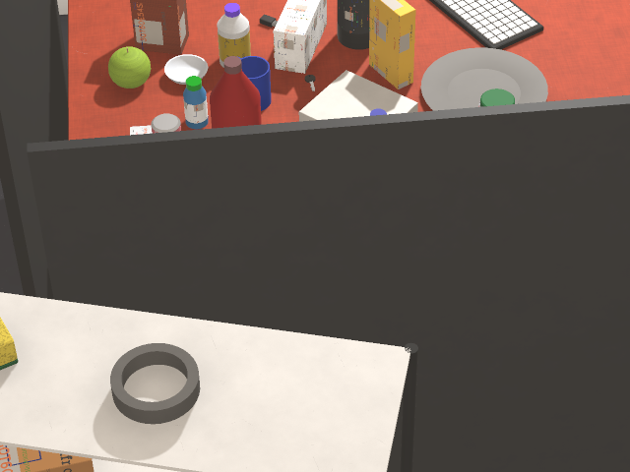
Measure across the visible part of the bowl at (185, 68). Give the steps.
Real span ≈ 8.0 cm
Edges: (167, 75), (205, 61)
Span in pixels = sqrt((205 - 167)^2 + (75 - 61)^2) = 40 px
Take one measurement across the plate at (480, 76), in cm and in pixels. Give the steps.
Real span ≈ 23.5 cm
Edges: (421, 81), (540, 72)
Span in pixels = sqrt((540 - 421)^2 + (81 - 72)^2) = 119 px
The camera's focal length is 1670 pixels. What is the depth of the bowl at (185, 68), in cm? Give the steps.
Distance from the camera = focal length * real span / span in pixels = 1670 * 8.0 / 40 = 334.0 cm
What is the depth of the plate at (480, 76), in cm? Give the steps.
Distance from the camera = focal length * real span / span in pixels = 1670 * 23.5 / 119 = 329.8 cm
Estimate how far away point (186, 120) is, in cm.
318.4
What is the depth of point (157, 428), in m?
1.883
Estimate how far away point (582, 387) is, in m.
3.029
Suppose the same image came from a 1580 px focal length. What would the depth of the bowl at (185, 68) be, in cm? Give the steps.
Distance from the camera = focal length * real span / span in pixels = 1580 * 8.0 / 40 = 316.0 cm
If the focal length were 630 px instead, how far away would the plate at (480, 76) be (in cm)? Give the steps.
Distance from the camera = focal length * real span / span in pixels = 630 * 23.5 / 119 = 124.4 cm
